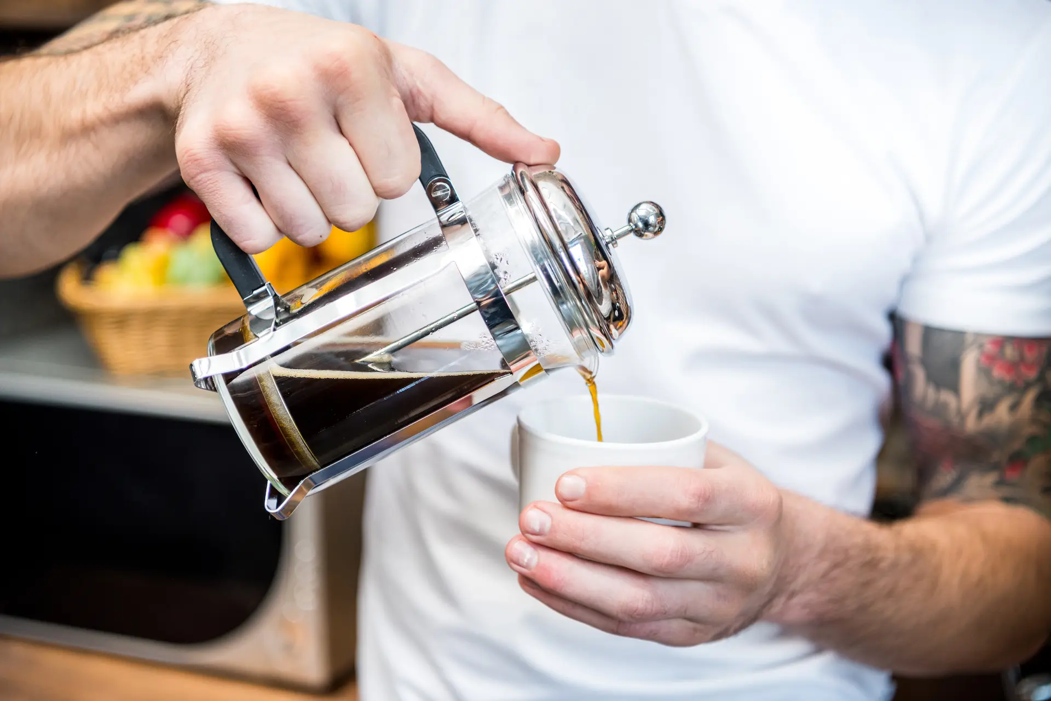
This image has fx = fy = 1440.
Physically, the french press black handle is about 3.9 inches in length.
